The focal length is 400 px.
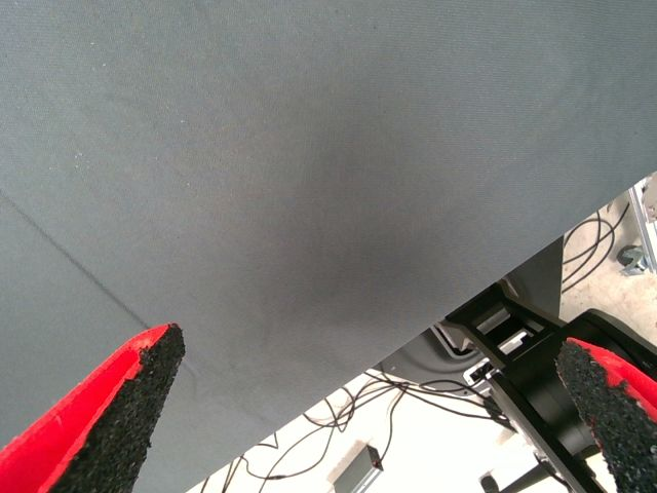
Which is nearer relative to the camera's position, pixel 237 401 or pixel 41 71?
pixel 41 71

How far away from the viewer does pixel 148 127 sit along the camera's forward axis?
18.7 centimetres

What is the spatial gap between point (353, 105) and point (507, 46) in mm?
84

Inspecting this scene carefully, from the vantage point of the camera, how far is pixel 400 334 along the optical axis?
0.24m

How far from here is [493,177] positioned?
22.1 centimetres

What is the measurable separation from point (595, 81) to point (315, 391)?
23.7 cm

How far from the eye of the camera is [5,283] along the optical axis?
19.9 centimetres

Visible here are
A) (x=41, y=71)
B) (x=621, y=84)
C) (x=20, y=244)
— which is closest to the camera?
(x=41, y=71)

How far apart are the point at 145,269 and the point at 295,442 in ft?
3.67

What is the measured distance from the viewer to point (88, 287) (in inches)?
8.09

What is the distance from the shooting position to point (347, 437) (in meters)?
1.20

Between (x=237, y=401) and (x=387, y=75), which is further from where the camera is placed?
(x=237, y=401)

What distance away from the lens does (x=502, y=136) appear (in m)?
0.21

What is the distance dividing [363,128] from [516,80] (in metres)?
0.09

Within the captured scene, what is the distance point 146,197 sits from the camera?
19.7 cm

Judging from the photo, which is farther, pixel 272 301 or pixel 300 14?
pixel 272 301

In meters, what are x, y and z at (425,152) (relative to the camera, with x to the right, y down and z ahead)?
(0.048, -0.052, 0.211)

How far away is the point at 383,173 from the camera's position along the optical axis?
0.691ft

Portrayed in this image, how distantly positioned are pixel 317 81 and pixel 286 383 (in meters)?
0.17

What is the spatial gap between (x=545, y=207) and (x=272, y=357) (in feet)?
0.60

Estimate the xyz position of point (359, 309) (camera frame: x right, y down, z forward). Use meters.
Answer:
(0.014, 0.034, 0.232)

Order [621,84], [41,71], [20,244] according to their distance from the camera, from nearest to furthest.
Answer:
[41,71]
[20,244]
[621,84]

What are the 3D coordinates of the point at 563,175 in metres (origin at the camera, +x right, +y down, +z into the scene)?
(0.130, -0.043, 0.227)
